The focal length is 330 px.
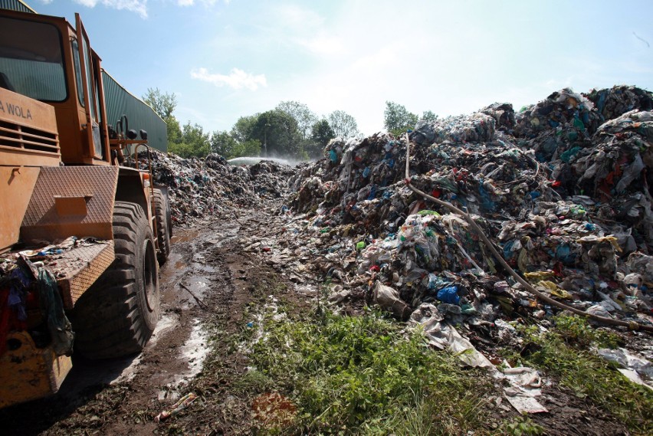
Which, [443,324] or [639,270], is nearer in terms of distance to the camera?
[443,324]

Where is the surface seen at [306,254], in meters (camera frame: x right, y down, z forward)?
(-0.38, 0.71, 6.32)

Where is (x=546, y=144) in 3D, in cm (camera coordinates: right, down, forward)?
(543, -182, 805)

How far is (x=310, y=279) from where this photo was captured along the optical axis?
17.1 feet

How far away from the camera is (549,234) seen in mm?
5152

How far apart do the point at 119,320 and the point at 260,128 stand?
163ft

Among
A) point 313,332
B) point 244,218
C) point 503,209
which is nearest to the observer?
point 313,332

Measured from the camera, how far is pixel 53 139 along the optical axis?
2719 mm

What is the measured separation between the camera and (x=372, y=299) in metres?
4.12

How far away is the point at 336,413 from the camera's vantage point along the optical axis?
7.27 feet

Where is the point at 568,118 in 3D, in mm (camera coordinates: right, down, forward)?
(6152, -2535, 8289)

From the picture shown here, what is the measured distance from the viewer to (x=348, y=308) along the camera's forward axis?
3.94 m

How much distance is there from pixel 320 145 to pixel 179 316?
4819cm

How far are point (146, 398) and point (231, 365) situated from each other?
67 cm

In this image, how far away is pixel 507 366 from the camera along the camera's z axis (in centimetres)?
292

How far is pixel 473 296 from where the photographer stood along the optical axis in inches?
154

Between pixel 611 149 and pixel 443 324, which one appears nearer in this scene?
pixel 443 324

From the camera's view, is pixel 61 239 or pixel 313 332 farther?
pixel 313 332

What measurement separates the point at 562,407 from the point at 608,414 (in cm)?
30

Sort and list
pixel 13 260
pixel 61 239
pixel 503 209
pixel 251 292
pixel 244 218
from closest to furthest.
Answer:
pixel 13 260 < pixel 61 239 < pixel 251 292 < pixel 503 209 < pixel 244 218

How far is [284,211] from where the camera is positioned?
11000 millimetres

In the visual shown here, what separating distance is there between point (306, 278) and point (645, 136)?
6.76 m

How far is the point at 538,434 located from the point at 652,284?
3763 mm
